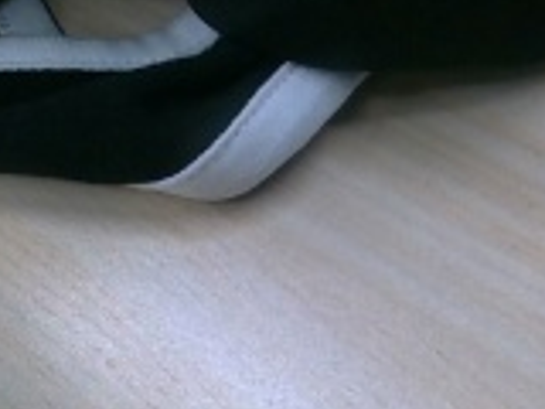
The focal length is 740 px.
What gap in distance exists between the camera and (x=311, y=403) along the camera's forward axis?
0.121 metres

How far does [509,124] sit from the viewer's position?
151mm

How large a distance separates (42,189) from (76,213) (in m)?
0.011

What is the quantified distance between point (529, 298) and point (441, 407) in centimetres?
2.6

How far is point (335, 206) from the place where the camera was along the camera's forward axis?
142mm

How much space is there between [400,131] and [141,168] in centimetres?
5.2

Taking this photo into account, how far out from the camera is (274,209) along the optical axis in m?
0.142

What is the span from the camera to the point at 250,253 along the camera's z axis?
13.6cm

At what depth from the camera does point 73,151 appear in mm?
143

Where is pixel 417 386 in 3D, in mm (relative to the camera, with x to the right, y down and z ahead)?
(24, 31, 123)

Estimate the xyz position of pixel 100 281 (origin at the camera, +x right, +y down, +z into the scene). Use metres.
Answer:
(-0.031, 0.014, 0.133)

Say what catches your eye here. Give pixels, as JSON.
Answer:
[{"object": "crumpled garment", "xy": [117, 56]}]

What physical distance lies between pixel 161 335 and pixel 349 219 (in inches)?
1.62

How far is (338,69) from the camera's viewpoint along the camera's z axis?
0.147m

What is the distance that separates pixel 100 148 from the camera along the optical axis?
0.466 feet
